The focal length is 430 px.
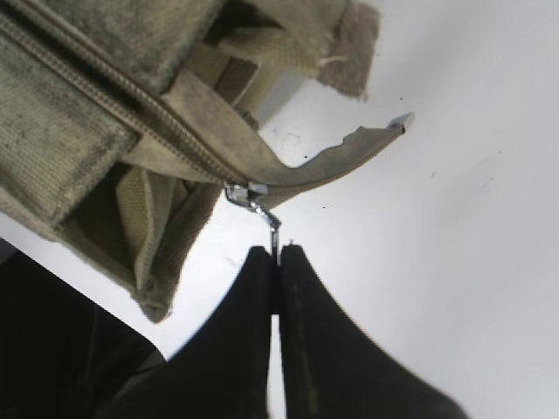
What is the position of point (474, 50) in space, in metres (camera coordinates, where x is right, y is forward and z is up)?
(0.121, 0.270, 0.090)

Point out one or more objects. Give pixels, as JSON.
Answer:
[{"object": "zipper", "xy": [132, 99]}]

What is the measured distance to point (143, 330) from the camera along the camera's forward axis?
0.336 meters

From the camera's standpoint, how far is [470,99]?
0.910 ft

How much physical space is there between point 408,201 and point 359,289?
0.243 feet

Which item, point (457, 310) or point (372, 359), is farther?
point (457, 310)

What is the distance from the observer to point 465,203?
293 mm

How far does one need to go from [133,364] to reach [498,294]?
516 mm

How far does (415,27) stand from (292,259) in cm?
21.8

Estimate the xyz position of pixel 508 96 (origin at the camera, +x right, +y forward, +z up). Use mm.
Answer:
(145, 275, 62)

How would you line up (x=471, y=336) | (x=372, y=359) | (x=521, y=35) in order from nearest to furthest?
(x=372, y=359) → (x=521, y=35) → (x=471, y=336)

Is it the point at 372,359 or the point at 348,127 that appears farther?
the point at 348,127

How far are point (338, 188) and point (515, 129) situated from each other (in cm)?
11.9

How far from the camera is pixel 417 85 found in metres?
0.278

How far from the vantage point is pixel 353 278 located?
313 millimetres

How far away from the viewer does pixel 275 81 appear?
28.3 cm

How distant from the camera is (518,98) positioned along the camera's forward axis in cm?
27.4

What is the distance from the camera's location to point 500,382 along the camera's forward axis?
32.0 cm
